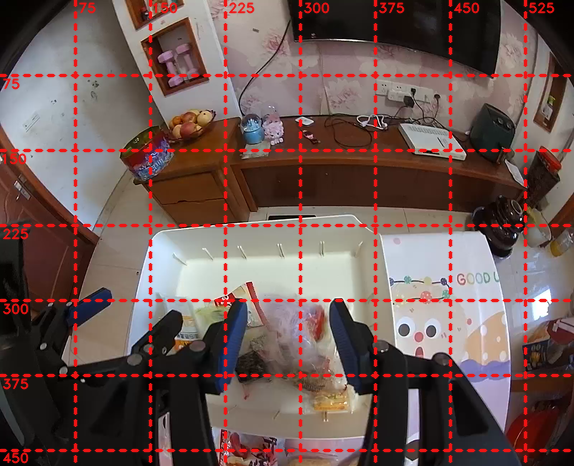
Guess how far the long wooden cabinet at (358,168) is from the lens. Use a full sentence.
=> The camera is separated from the long wooden cabinet at (358,168) by 35.1 in.
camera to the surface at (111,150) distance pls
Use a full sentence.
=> The surface at (111,150) appears at a camera distance of 56.7 in.
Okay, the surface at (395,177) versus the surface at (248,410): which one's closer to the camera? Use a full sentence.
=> Of the surface at (248,410) and the surface at (395,177), the one nearer the lens is the surface at (248,410).
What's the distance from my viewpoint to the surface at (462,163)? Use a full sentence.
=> Seen from the camera, the surface at (462,163) lies at a depth of 30.4 in.
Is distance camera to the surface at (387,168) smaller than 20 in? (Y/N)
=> N
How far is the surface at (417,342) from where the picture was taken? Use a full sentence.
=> In camera coordinates, the surface at (417,342) has a depth of 9.5 in.
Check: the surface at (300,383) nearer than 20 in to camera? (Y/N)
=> Y
